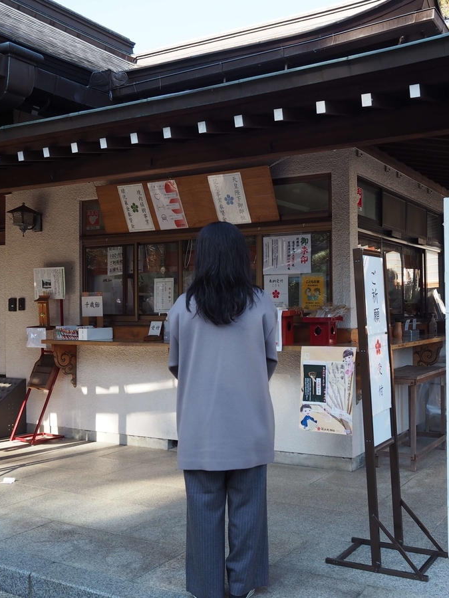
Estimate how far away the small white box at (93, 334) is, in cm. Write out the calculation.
Edge pixels: (78, 333), (113, 333)
Actual span ≈ 38.5 cm
Span in pixels = 113 - 78 = 35 px
Focal length ≈ 620 px
Depth = focal length × actual span / span in pixels = 620 × 38.5 / 35 = 682.0 cm
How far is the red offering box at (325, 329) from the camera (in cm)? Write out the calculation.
Edge pixels: (301, 320), (342, 320)
Actual span ≈ 37.0 cm
Span in pixels = 342 - 301 = 41 px
Depth = focal length × actual span / span in pixels = 620 × 37.0 / 41 = 559.5 cm
